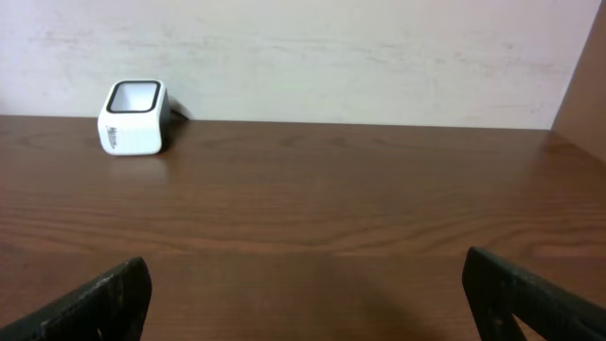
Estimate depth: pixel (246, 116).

It's roughly 593 millimetres from the lens.

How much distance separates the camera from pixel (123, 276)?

The camera is 81 millimetres from pixel (123, 276).

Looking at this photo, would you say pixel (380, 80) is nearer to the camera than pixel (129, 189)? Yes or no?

no

